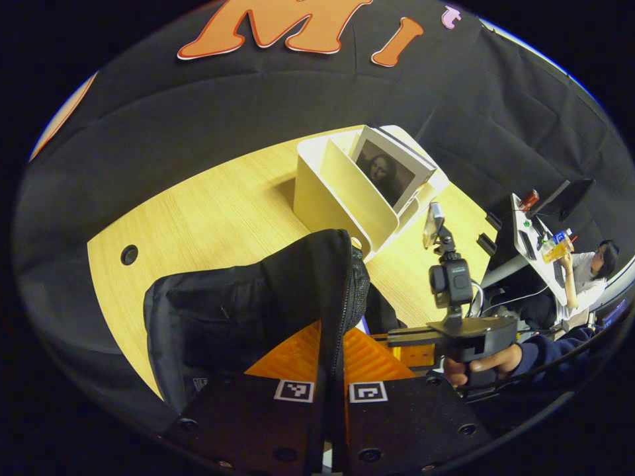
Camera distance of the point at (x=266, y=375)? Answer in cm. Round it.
Approx. 8 cm
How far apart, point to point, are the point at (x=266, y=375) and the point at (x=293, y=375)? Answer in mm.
Approx. 12 mm
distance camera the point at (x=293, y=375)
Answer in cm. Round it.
Approx. 8 cm
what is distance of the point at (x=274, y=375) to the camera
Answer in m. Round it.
Approx. 0.08 m
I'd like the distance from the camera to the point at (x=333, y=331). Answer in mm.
Approx. 114 mm
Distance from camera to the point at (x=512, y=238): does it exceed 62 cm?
Yep
